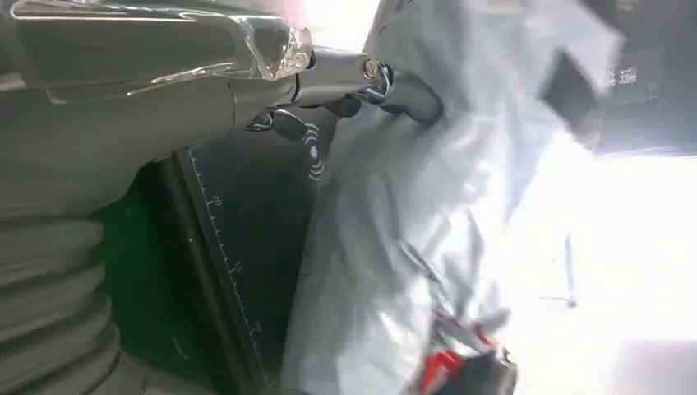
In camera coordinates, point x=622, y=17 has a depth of 30.9 centimetres.
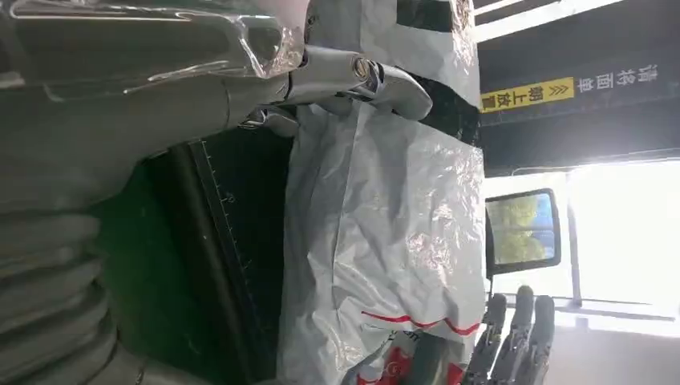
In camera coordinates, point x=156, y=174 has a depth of 18.3 centimetres.
